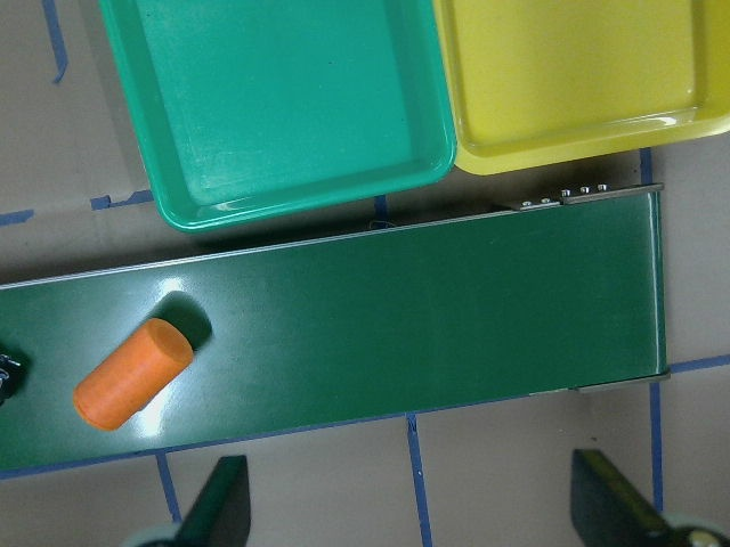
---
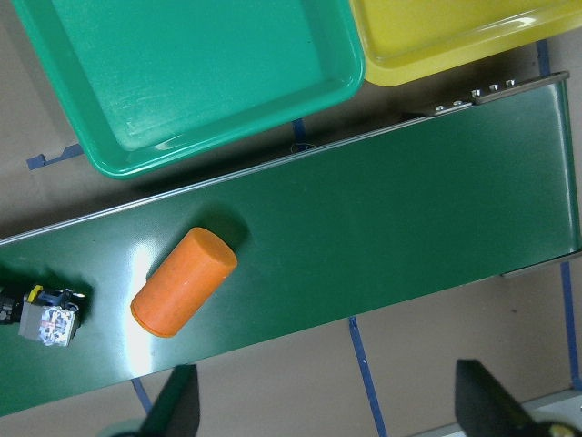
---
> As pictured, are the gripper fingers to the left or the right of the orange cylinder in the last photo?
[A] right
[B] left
[A]
